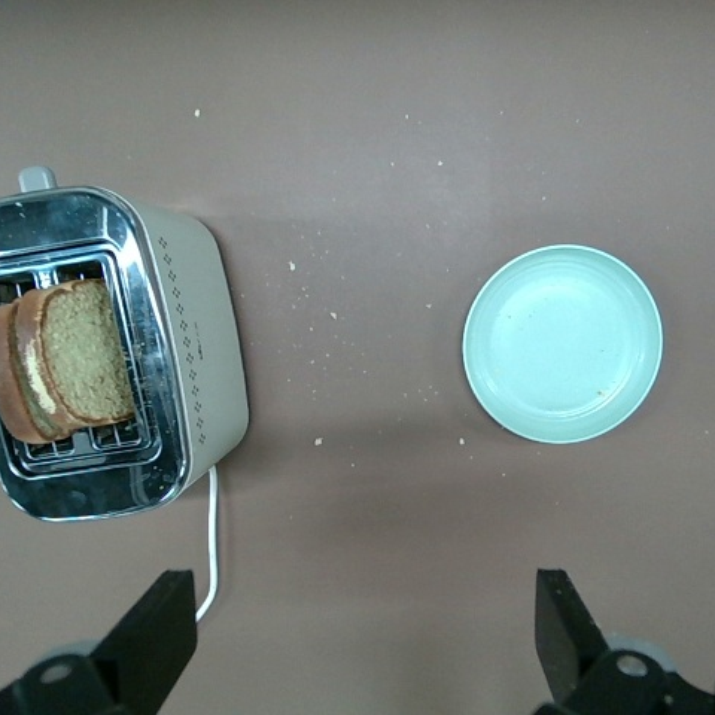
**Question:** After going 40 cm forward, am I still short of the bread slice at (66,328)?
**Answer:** No

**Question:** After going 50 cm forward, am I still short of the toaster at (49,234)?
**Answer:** No

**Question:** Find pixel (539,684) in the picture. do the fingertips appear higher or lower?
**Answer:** Higher

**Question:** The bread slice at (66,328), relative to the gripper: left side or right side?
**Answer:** Left

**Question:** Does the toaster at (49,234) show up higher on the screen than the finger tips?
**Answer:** Yes

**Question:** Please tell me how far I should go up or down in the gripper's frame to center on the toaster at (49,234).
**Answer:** Up 13.3 cm

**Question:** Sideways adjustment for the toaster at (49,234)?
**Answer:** Left 24.4 cm

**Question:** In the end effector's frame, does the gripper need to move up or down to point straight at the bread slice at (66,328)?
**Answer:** Up

